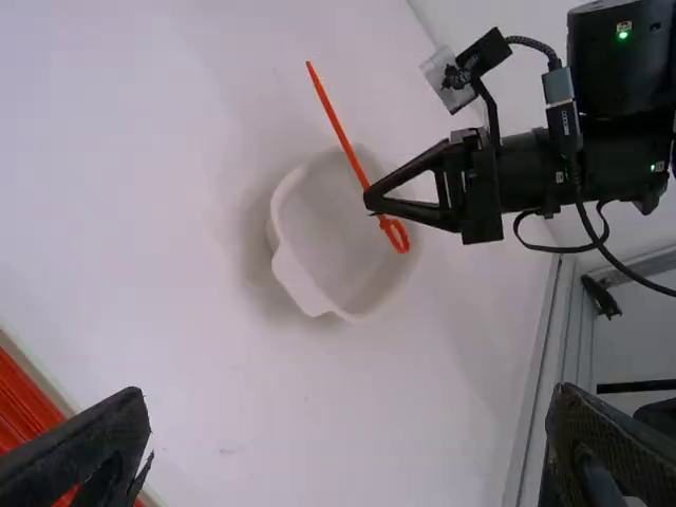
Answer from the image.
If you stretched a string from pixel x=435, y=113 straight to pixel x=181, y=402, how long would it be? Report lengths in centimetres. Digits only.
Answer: 62.2
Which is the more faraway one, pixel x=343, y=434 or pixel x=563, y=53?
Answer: pixel x=563, y=53
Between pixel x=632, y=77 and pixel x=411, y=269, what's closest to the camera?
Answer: pixel x=632, y=77
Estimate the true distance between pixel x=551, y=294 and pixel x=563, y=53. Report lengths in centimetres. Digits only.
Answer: 44.7
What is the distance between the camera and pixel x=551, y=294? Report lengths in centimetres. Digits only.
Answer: 75.9
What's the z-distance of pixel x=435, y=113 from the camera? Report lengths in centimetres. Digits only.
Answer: 71.2
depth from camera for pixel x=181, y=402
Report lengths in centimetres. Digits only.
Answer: 26.2
